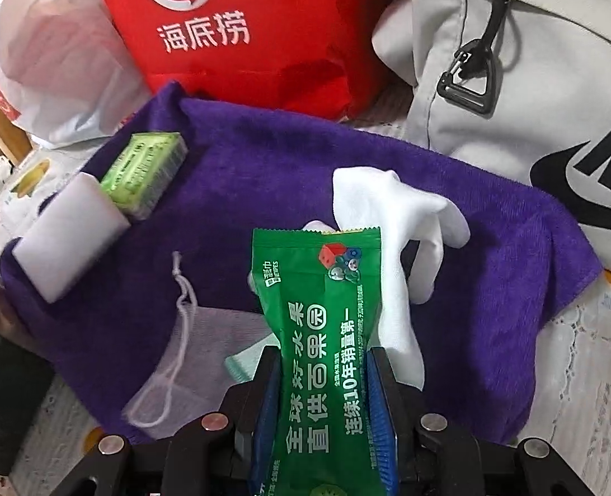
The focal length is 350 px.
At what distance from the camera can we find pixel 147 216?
234 mm

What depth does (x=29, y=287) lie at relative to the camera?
18.9cm

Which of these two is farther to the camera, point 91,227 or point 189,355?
point 91,227

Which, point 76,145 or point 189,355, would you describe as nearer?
point 189,355

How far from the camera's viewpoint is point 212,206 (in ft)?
0.751

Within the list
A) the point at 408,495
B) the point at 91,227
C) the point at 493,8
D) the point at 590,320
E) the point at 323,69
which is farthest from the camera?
the point at 323,69

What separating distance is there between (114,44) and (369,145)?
30.4 centimetres

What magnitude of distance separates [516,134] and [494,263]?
0.221 ft

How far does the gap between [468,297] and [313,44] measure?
183 mm

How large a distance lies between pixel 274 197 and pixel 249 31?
0.123m

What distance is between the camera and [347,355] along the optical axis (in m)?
0.114

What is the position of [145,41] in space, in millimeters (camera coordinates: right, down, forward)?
(-148, -191, 249)

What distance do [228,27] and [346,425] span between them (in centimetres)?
25.2

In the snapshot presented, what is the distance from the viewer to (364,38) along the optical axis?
20.5 centimetres

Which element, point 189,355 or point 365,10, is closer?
point 189,355

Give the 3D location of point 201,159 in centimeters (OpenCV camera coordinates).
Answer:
(-8.3, -7.1, 25.9)

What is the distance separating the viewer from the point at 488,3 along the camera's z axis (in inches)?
4.72

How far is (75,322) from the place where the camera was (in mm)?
189

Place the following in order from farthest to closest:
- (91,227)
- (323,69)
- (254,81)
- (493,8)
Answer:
1. (254,81)
2. (323,69)
3. (91,227)
4. (493,8)

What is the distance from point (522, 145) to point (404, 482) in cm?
15.9

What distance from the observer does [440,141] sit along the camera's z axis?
18.0 centimetres

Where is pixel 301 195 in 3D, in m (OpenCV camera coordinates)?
(-0.002, -0.033, 0.217)

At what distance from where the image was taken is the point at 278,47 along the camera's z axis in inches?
8.28
